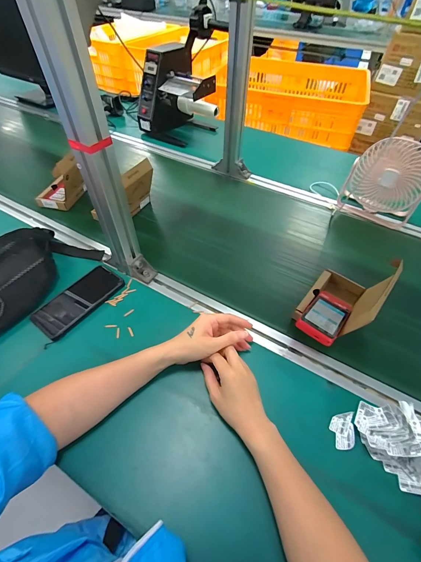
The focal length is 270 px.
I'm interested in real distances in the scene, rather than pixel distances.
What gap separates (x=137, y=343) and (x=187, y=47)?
0.99 m

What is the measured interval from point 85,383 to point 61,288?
0.24 meters

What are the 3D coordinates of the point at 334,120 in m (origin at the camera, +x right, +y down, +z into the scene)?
(0.511, -0.656, 1.148)

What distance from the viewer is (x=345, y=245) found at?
25.77 inches

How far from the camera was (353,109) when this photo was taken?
43.54 inches

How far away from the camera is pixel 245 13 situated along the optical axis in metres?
0.56

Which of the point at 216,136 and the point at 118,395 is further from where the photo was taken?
the point at 216,136

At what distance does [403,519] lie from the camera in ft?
1.09

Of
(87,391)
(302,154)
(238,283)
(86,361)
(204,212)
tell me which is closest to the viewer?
(87,391)

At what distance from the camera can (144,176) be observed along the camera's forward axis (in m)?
0.66

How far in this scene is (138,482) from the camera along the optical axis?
34.9 cm

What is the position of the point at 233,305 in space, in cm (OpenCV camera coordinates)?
(4.4, 4.9, 53.0)

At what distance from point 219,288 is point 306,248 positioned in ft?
0.81

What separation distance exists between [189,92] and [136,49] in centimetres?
126.9

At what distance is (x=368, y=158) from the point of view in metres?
0.66

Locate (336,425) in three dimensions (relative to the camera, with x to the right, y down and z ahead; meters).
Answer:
(0.181, 0.208, 0.392)

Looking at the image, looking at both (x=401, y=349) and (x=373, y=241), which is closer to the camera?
(x=401, y=349)

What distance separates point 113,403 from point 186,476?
5.41 inches

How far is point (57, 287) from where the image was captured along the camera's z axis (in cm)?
54.3

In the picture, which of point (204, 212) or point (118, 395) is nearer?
point (118, 395)

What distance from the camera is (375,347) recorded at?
0.48m

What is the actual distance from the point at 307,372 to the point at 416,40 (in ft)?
4.87

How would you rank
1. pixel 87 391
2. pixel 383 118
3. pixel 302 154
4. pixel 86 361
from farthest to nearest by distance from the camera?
pixel 383 118 > pixel 302 154 > pixel 86 361 > pixel 87 391
